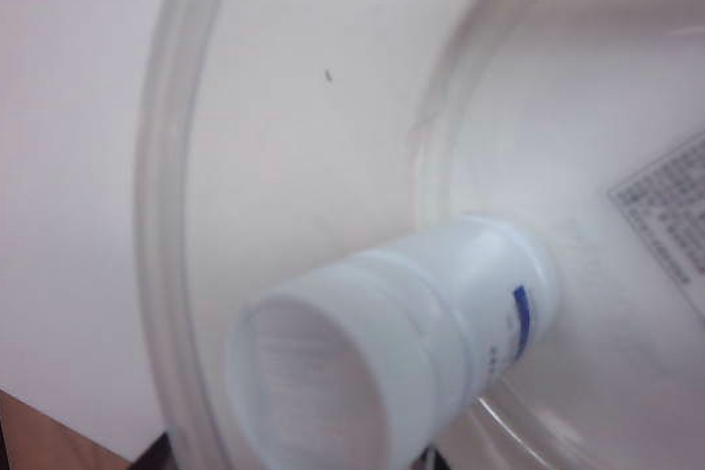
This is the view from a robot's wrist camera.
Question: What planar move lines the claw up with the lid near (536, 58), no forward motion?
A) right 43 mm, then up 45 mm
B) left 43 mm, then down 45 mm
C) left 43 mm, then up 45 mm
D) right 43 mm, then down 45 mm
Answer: A

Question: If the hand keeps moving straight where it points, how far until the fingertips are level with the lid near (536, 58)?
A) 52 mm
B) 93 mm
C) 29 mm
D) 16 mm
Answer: A

